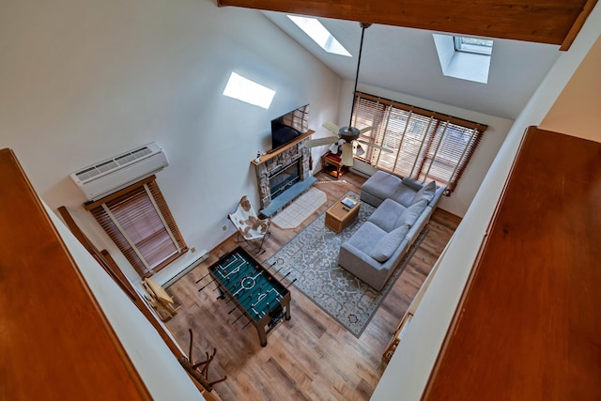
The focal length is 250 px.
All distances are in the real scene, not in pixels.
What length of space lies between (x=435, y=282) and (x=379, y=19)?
200 cm

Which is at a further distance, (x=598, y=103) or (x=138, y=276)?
(x=138, y=276)

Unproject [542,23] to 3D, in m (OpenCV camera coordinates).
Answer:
(1.49, -1.08, 1.54)

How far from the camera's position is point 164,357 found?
1284mm

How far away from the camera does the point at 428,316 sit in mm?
1141

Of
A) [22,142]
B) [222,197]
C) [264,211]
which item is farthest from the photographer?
[264,211]

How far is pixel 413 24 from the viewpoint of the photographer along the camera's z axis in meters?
1.81

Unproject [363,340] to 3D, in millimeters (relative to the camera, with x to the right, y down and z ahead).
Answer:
(879, 1940, 3475)

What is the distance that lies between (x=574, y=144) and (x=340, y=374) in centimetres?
336

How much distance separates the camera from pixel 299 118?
16.1 ft

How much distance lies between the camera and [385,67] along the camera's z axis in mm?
3869

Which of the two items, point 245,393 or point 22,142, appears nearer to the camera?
point 22,142

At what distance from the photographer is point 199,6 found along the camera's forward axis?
9.33ft

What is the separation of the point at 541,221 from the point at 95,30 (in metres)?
3.42

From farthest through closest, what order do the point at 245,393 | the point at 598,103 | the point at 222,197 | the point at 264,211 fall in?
the point at 264,211
the point at 222,197
the point at 245,393
the point at 598,103

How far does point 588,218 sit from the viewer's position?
58 centimetres

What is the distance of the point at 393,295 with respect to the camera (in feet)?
13.0

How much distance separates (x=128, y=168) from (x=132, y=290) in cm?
134

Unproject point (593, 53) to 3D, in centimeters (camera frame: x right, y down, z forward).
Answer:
(103, -52, 88)

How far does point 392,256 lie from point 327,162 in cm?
338

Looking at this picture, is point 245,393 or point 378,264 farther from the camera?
point 378,264

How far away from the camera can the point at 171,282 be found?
4031 millimetres

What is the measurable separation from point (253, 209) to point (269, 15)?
10.1 ft
